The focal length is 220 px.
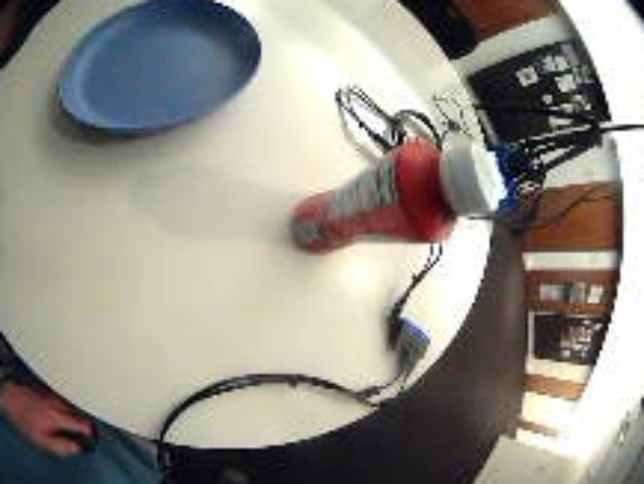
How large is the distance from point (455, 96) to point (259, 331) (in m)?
0.784

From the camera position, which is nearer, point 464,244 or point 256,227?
point 256,227

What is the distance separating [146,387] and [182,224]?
16.1 cm

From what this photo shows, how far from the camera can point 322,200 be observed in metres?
0.207

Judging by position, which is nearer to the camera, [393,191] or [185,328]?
[393,191]

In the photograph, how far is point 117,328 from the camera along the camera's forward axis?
0.462ft

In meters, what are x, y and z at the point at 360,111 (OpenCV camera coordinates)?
(0.060, -0.205, 0.323)

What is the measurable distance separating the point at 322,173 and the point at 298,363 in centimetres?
22.6

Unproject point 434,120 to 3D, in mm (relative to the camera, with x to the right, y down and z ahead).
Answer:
(253, -279, 442)

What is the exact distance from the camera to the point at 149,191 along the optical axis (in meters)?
0.172

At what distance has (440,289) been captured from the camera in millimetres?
394

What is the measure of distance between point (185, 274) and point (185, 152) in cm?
12.1

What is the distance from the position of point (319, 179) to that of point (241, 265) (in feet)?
0.438

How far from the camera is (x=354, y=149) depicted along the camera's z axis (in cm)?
30.2

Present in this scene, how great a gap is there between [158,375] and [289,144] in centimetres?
27.9

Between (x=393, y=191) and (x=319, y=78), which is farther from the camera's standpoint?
(x=319, y=78)

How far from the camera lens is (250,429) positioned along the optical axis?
19.0cm

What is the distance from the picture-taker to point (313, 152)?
0.265 meters

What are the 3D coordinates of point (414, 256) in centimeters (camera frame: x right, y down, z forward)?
(15.0, 2.2, 35.1)

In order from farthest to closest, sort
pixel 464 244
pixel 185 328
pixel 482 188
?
pixel 464 244 → pixel 185 328 → pixel 482 188

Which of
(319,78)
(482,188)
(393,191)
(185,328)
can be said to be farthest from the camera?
(319,78)

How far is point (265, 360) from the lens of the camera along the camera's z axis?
21.4 cm

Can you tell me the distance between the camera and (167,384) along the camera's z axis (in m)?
0.155
